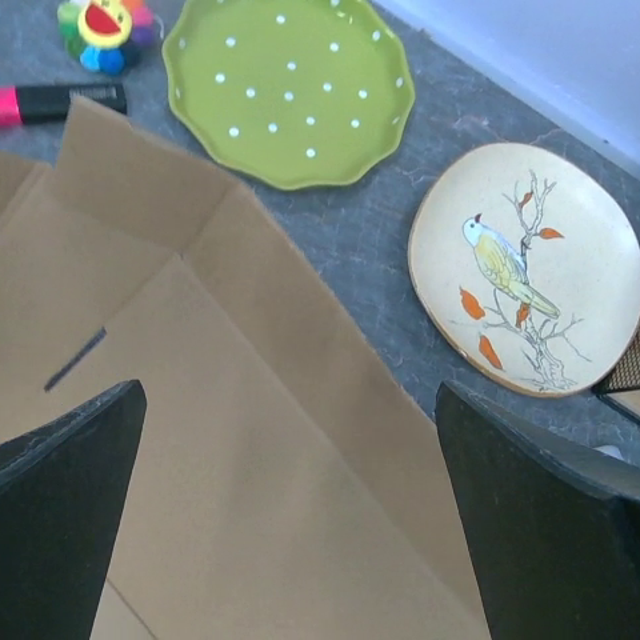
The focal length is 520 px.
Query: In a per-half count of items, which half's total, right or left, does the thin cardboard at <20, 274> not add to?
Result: right
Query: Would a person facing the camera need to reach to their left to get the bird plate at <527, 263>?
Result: yes
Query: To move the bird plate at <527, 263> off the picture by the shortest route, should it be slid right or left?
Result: right
